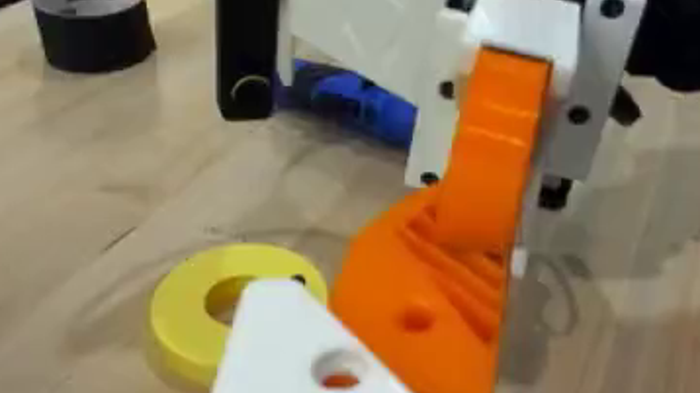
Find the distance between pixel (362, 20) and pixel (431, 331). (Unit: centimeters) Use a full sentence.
In the real scene, pixel (362, 20) and pixel (431, 331) are separated by 17.5 centimeters, point to point.
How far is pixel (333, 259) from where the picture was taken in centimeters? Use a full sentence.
The z-distance from the camera to pixel (333, 259) is 42.4 centimeters.
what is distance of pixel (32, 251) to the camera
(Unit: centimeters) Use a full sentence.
Looking through the camera, pixel (32, 251) is about 42.6 centimeters away.
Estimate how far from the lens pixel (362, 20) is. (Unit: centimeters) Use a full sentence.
The distance between the camera and pixel (362, 20) comes out to 29.6 centimeters.
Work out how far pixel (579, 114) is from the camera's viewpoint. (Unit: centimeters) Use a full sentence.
In camera coordinates, pixel (579, 114) has a depth of 25.5 centimeters.
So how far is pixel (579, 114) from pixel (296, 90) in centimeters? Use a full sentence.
A string stretched from pixel (579, 114) to pixel (296, 90) would measure 31.2 centimeters.
